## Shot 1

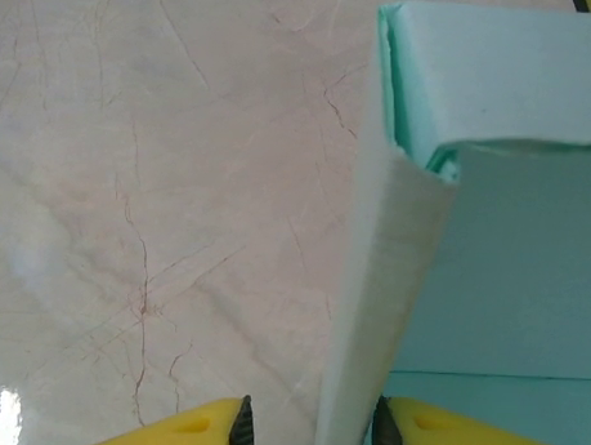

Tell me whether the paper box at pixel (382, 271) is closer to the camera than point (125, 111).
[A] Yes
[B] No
A
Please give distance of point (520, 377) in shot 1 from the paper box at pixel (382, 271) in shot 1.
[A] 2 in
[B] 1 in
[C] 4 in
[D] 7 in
C
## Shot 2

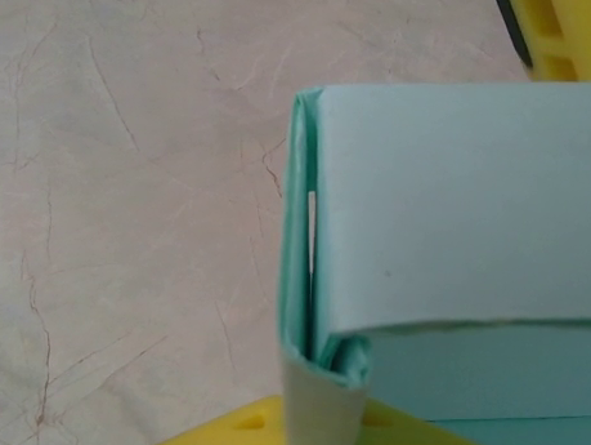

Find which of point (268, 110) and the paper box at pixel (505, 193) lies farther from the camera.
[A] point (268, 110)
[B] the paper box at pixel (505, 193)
A
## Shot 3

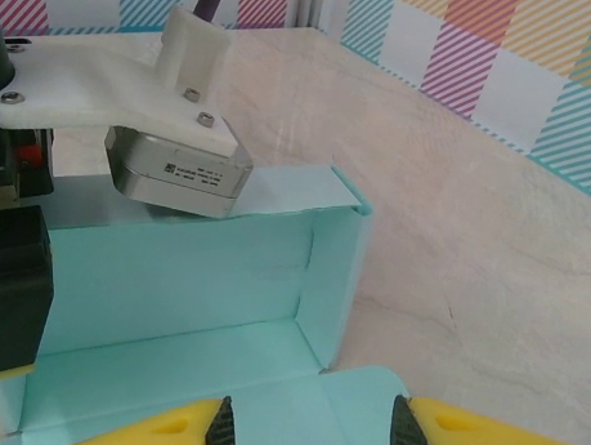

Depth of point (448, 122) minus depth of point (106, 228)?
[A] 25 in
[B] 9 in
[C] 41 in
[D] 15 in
D
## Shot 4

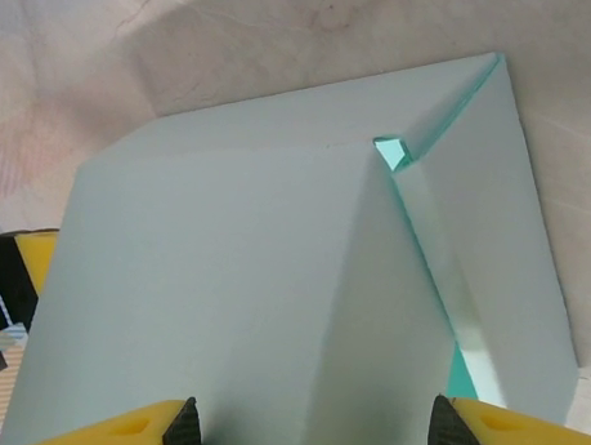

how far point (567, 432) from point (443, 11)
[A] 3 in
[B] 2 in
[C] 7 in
A
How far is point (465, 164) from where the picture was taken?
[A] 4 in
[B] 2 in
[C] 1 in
A
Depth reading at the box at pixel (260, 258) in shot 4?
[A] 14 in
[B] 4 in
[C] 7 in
B
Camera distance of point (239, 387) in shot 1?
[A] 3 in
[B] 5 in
B
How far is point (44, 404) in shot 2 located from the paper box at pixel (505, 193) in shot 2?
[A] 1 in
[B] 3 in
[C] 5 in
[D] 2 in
C
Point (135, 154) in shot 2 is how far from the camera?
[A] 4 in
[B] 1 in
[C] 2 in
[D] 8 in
D
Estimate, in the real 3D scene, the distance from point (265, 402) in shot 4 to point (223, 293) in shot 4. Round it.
1 in
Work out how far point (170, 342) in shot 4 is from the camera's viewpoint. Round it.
4 in
